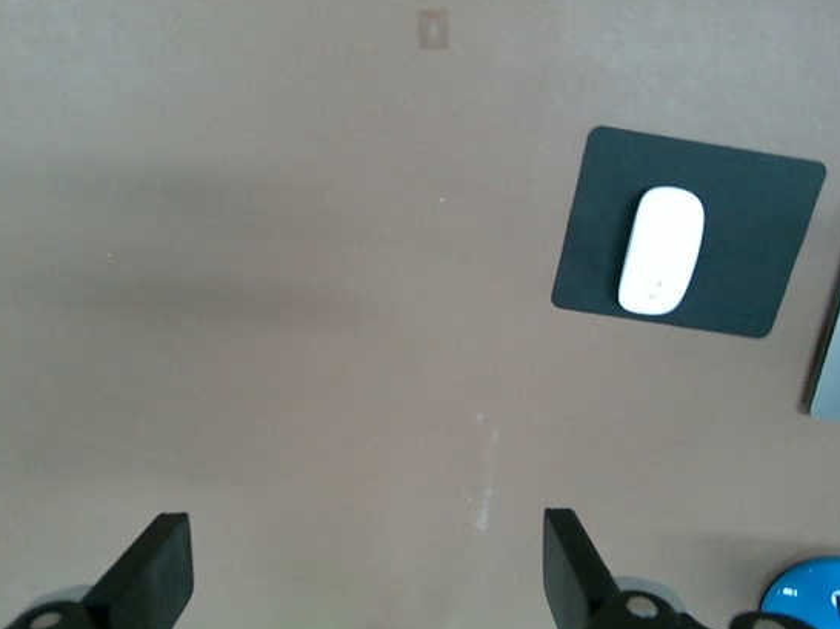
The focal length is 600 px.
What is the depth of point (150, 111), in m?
0.498
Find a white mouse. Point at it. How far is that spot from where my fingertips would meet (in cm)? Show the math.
Where the fingertips would meet: pixel (370, 521), depth ≈ 16.4 cm
White mouse: pixel (668, 226), depth ≈ 49.5 cm
Ahead = object depth − fingertip depth = 49.5 − 16.4 = 33.1 cm
Right of the fingertips ≈ 22.8 cm
Down from the fingertips ≈ -12.0 cm
Total distance = √(ahead² + right² + down²) = √(33.1² + 22.8² + (-12.0)²) = 41.9 cm
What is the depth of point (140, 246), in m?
0.533
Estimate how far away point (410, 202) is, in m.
0.515
